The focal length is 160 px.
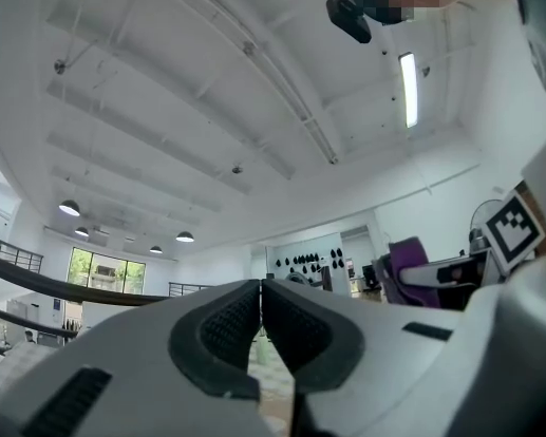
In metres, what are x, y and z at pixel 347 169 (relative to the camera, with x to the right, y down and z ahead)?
(1.704, -1.068, 3.322)

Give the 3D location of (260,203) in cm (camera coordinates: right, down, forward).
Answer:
(-35.8, -43.4, 449.7)

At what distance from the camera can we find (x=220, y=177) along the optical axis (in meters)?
3.812

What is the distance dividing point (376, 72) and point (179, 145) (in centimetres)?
386.1

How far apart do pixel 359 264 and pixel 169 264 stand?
7009 mm

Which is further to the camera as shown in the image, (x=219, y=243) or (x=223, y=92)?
(x=219, y=243)

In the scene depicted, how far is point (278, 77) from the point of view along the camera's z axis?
1634 mm

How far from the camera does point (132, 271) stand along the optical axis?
15.246ft

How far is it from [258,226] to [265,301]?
167.56 inches

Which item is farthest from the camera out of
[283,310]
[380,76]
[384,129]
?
[384,129]

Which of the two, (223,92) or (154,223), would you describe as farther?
(154,223)

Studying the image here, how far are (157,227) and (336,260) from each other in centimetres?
636.9

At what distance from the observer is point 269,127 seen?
2.682 meters

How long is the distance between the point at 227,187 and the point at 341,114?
3.302 m

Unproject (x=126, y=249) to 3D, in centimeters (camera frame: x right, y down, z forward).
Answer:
(-537.1, 133.2, 451.7)

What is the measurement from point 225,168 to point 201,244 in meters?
3.170

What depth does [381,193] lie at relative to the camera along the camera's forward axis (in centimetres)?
281.2

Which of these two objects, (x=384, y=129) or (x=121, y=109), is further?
(x=384, y=129)

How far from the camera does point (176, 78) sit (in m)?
1.554

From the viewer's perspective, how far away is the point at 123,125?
197.2 centimetres

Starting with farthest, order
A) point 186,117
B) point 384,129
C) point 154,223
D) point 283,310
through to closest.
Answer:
point 154,223
point 384,129
point 186,117
point 283,310

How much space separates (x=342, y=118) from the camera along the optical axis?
8.041 feet

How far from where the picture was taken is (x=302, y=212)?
373.1 centimetres
